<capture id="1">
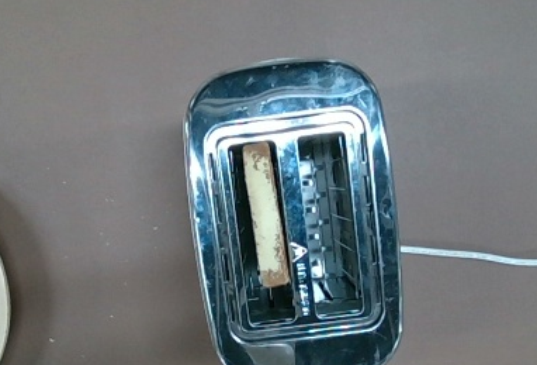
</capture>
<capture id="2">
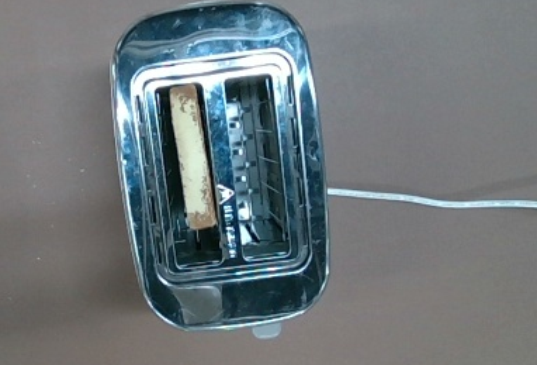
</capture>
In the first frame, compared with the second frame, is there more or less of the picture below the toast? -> less
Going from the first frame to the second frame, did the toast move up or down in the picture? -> up
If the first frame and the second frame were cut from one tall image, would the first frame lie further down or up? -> up
